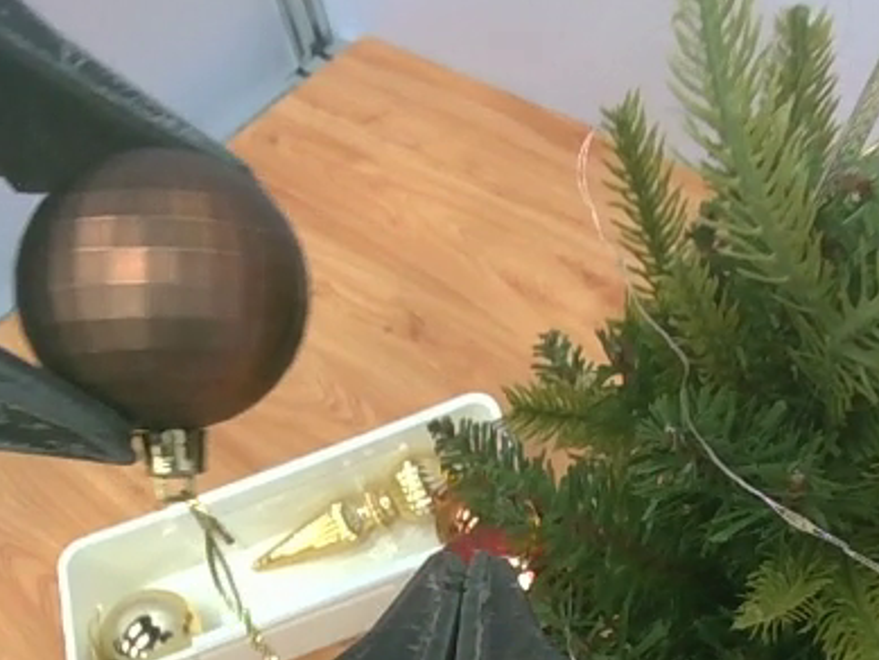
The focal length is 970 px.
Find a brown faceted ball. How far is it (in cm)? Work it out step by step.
Pixel: (163, 263)
Endpoints: (42, 204), (291, 361)
Apparent size = sqrt((291 - 42)^2 + (361 - 204)^2) = 294 px
Real size: about 4.6 cm
Distance = focal length * real size / apparent size = 970 * 4.6 / 294 = 15.2 cm
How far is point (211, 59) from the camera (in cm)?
88.2
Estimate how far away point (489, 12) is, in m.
0.78
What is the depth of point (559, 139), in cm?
79.1
